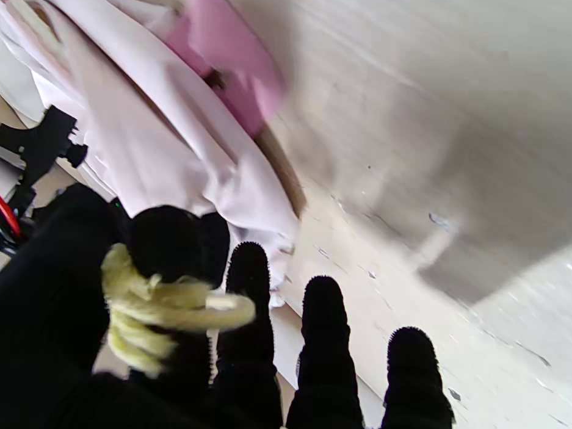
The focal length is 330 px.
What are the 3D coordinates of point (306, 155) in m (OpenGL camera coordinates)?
(0.010, 0.029, -0.166)

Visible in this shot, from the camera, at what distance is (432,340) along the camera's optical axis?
0.203 meters

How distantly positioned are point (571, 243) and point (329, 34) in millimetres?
88

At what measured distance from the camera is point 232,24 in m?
0.132

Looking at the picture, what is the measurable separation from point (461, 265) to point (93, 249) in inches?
4.99

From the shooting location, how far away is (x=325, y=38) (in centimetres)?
10.5

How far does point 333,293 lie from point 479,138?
0.261ft

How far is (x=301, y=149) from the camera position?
16.4 cm

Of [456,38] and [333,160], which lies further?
[333,160]

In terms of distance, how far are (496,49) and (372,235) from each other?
107 mm

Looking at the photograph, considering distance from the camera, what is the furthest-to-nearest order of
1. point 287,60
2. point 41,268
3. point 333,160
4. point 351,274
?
1. point 351,274
2. point 333,160
3. point 287,60
4. point 41,268

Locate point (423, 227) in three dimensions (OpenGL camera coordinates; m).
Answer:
(0.053, -0.005, -0.135)

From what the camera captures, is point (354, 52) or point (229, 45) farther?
point (229, 45)

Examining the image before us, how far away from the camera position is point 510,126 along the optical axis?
0.271 ft

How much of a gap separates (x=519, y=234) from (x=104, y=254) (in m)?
0.113

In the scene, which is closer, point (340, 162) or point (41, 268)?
point (41, 268)

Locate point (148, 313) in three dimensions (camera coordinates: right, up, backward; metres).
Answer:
(-0.031, -0.023, -0.073)

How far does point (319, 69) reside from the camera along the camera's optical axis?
117 mm

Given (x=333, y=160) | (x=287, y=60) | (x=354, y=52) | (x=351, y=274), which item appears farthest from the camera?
(x=351, y=274)

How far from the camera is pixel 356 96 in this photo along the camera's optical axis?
4.44 inches

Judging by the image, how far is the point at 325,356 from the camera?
0.408 feet

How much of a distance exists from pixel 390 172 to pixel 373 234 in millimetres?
51

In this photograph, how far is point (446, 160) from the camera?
0.104 meters
